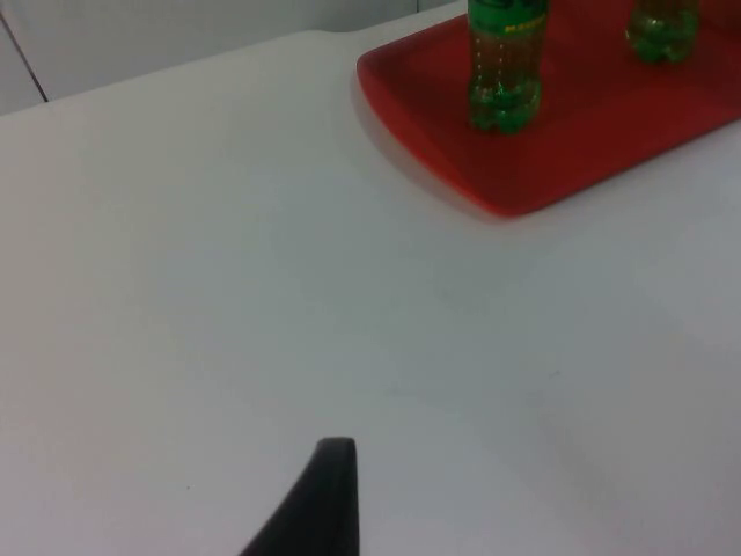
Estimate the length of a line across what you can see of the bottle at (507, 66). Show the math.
Physical size ≈ 5.2 cm
Edges: (472, 66), (538, 66)
Apparent size = 538 - 472 = 66 px
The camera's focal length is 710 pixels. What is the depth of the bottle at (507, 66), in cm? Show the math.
Depth = focal length · physical size / apparent size = 710 · 5.2 / 66 = 55.9 cm
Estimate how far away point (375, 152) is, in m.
0.61
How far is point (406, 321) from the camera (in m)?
0.49
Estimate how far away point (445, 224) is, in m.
0.55
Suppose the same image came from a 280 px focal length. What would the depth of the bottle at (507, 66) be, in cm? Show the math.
Depth = focal length · physical size / apparent size = 280 · 5.2 / 66 = 22.1 cm
